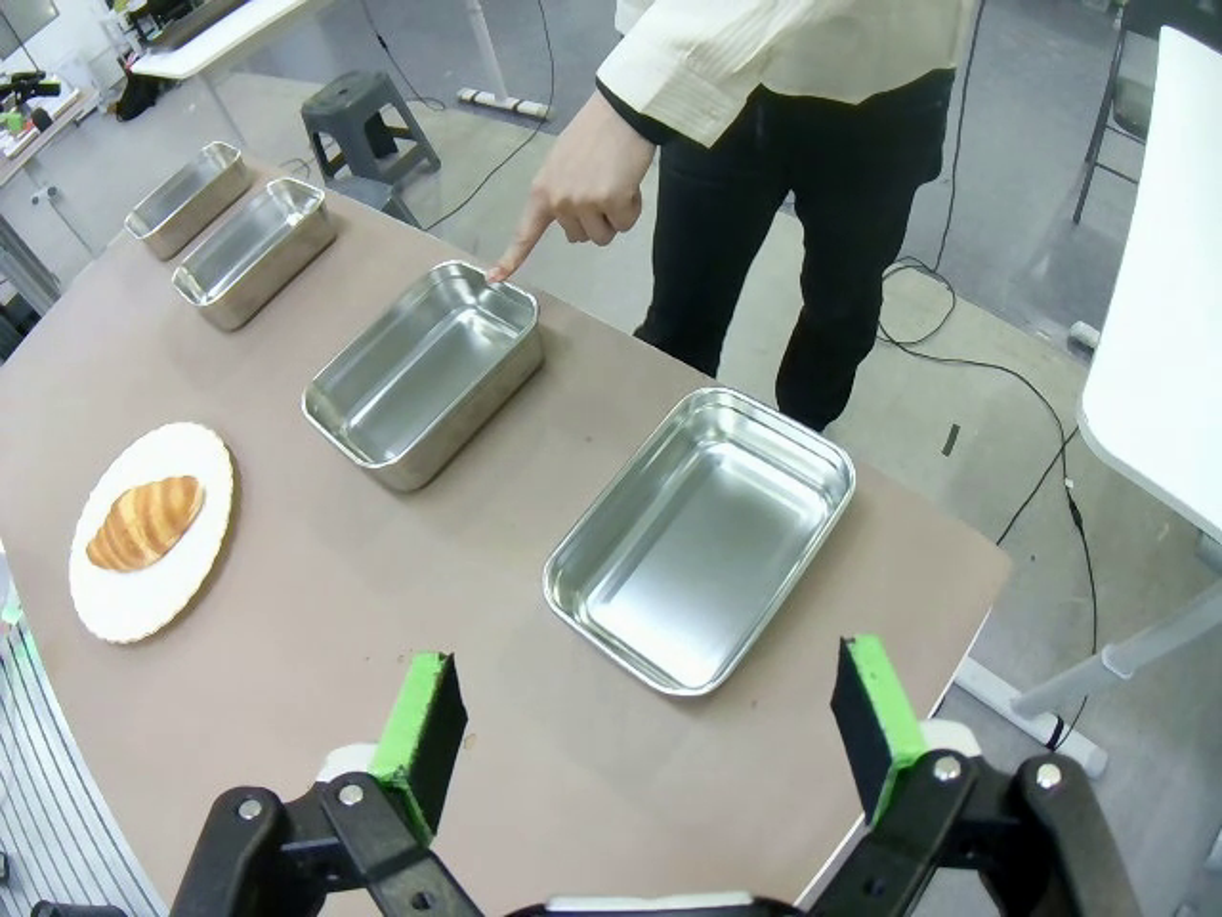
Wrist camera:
the pointed-at container major axis length: 0.191 metres.
distance the pointed-at container located at column 421, row 373 to the bread located at column 147, row 522: 0.279 metres.
